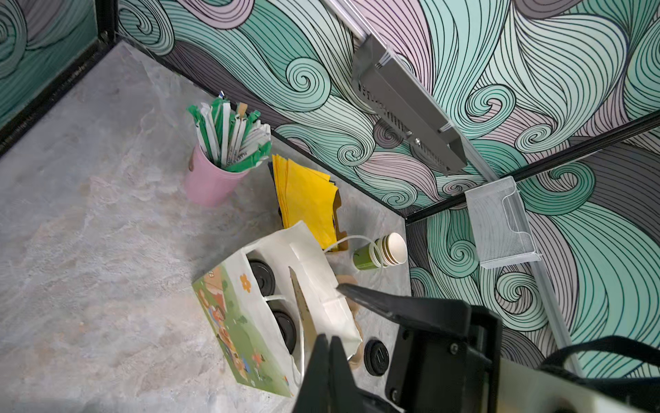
what depth is the desk at (89, 250) at
In metres, please. Round it. Return JSON.
Answer:
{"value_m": 0.40}
what depth is the spot at pixel (69, 210) at
In metres, please. Round it. Return JSON.
Answer:
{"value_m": 0.40}
what depth is the spot at pixel (513, 370) at
In metres, please. Round it. Return JSON.
Answer:
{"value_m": 0.13}
